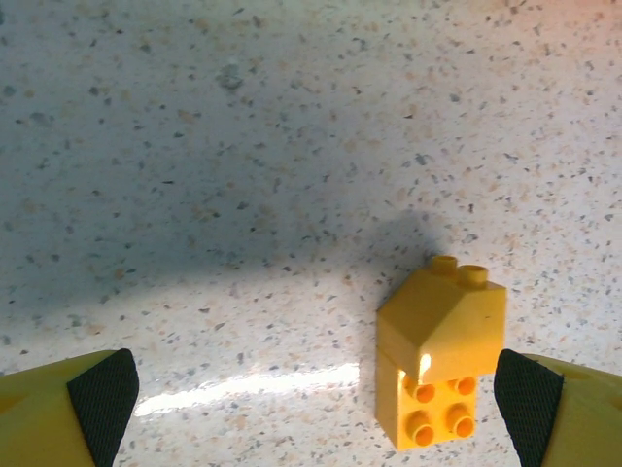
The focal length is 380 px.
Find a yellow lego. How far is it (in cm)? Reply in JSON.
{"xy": [441, 325], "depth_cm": 11.6}
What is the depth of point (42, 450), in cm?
6.3
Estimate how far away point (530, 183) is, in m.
0.15
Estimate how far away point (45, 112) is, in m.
0.11
